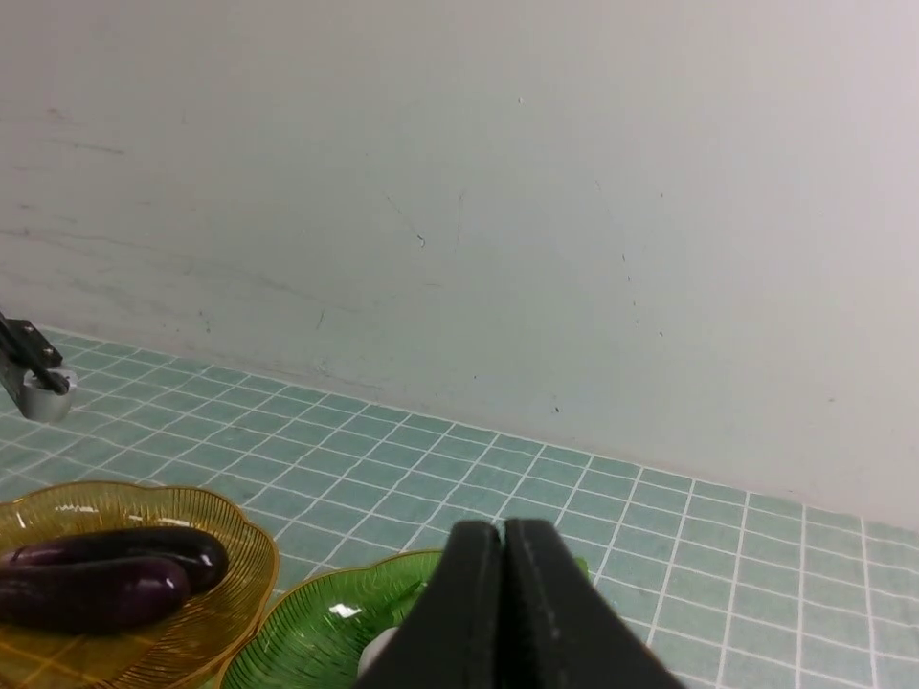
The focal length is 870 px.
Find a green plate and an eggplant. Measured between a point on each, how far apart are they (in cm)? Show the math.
Green plate: at (347, 604), depth ~ 54.9 cm
Eggplant: at (109, 596), depth ~ 53.4 cm
Gap in the image plane ~ 14.3 cm
Depth gap = 54.9 - 53.4 = 1.5 cm
Total distance = sqrt(gap in the image plane**2 + depth gap**2) = sqrt(14.3**2 + 1.5**2) = 14.4 cm
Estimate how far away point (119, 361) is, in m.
0.959
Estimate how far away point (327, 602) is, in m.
0.544
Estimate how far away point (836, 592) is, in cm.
65.8
